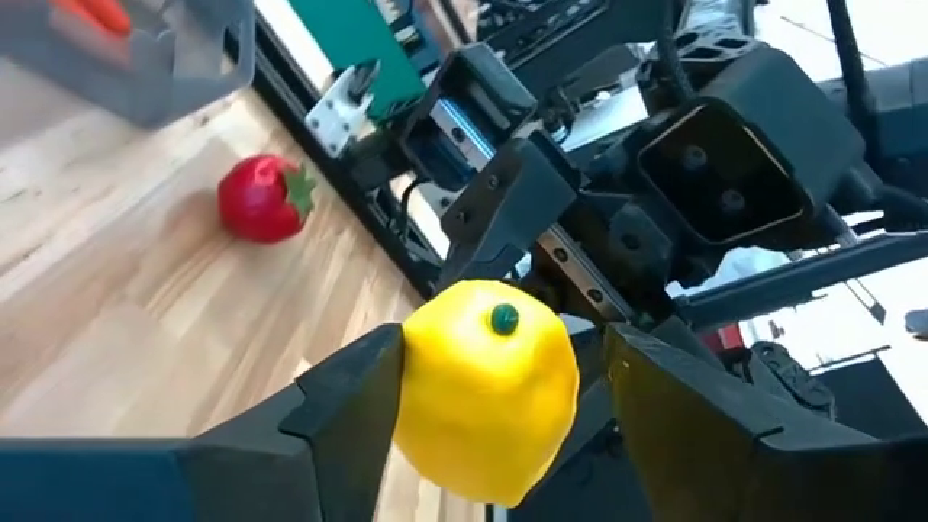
Would it be wrong to say the red fruit at pixel (266, 187) is in the left half of the picture?
(a) no
(b) yes
-> (a) no
If a tape measure were stretched from the red fruit at pixel (266, 187) to the yellow fruit at pixel (490, 376), which way would it unroll in the image, right or left?
(a) right
(b) left
-> (a) right
Suppose a haze effect is added that grows stronger toward the bottom of the picture; which of the red fruit at pixel (266, 187) or the yellow fruit at pixel (490, 376) looks hazier?
(a) the yellow fruit
(b) the red fruit
-> (a) the yellow fruit
Does the red fruit at pixel (266, 187) miss out on being the less distant of it and the yellow fruit at pixel (490, 376) from the lens?
(a) yes
(b) no
-> (a) yes
